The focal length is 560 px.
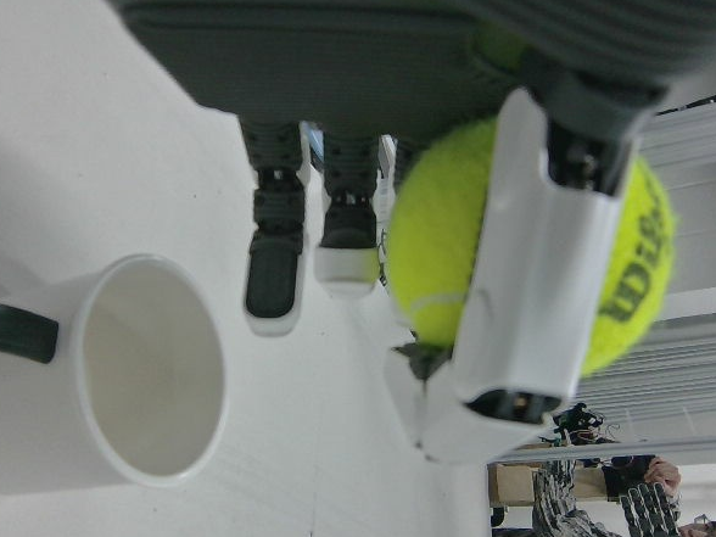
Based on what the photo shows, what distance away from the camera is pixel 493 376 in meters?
0.083

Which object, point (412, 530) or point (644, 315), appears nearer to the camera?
point (644, 315)

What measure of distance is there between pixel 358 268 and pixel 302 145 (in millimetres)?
43

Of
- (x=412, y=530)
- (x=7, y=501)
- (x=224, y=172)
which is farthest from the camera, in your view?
(x=412, y=530)

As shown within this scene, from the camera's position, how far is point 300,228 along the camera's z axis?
0.177m

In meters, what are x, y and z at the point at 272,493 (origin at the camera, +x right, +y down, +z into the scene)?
(-0.072, 0.189, 0.469)

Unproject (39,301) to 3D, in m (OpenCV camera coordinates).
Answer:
(-0.123, 0.013, 0.216)

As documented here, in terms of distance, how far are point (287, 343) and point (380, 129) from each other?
1.500ft

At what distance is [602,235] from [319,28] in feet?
0.162

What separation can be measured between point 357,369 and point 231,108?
0.643 metres

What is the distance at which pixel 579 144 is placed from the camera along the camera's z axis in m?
0.077

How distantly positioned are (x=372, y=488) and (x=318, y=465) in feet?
0.541

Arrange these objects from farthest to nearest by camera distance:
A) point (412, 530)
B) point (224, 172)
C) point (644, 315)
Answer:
point (412, 530) > point (224, 172) > point (644, 315)

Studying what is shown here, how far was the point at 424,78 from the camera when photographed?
0.290 feet

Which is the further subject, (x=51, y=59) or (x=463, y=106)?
(x=51, y=59)

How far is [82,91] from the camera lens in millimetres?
338

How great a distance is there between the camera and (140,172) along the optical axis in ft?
1.239

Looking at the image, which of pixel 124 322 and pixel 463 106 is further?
pixel 124 322

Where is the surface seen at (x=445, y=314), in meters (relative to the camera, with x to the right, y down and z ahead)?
(0.015, 0.008, 0.099)

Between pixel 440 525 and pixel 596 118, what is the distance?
3.452ft

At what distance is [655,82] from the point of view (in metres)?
0.068

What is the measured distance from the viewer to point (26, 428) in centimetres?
20.3

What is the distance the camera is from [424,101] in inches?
3.70
